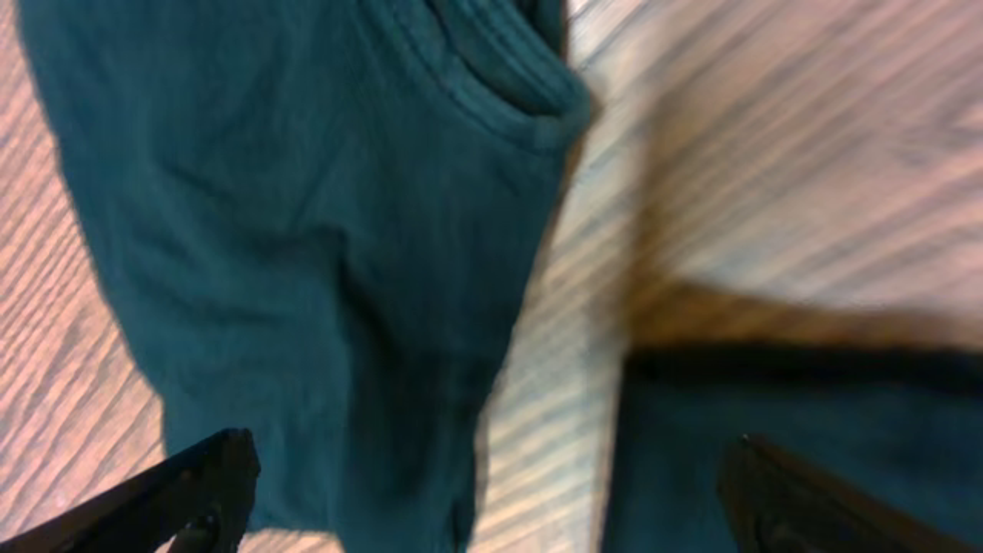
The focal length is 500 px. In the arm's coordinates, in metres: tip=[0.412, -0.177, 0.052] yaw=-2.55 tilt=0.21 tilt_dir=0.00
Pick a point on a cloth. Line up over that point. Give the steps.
Cloth: pixel (312, 145)
Going straight down, the gripper lands at: (520, 336)
Error right in the picture ≈ -0.060 m
Error up in the picture ≈ 0.054 m
Picture right, in the arm's axes = (cos(yaw), sin(yaw)) = (cos(-2.55), sin(-2.55)) = (-0.830, -0.558)
Picture up, in the arm's axes = (-sin(yaw), cos(yaw)) = (0.558, -0.830)
Move = error right · picture right + error up · picture up = -0.060 · (-0.830, -0.558) + 0.054 · (0.558, -0.830) = (0.080, -0.011) m
New position = tip + move = (0.412, -0.177) + (0.080, -0.011) = (0.492, -0.188) m
Length of the move = √(0.080² + (-0.011)²) = 0.081 m
Lined up to begin with (within 0.02 m)? 0.081 ≥ 0.02, so no
